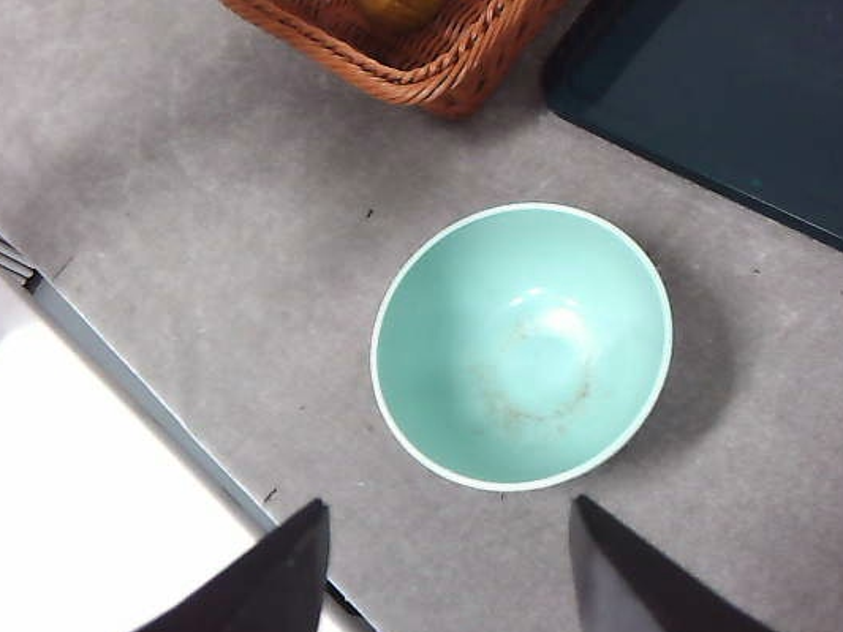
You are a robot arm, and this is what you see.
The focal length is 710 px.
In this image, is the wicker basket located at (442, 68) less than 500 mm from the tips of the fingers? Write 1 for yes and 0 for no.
1
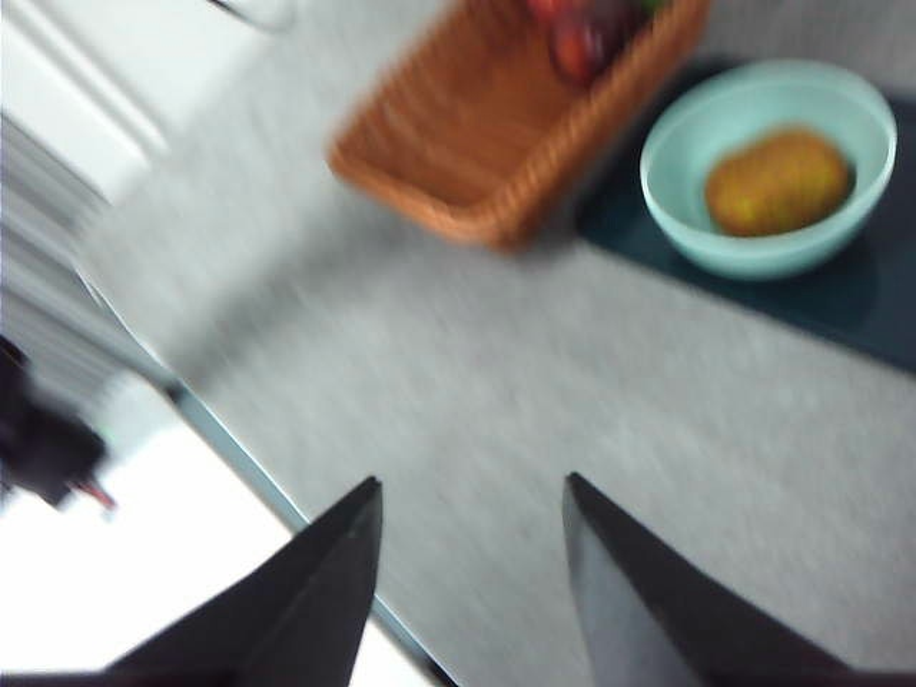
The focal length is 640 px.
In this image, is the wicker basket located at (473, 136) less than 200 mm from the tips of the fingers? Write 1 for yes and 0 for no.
0
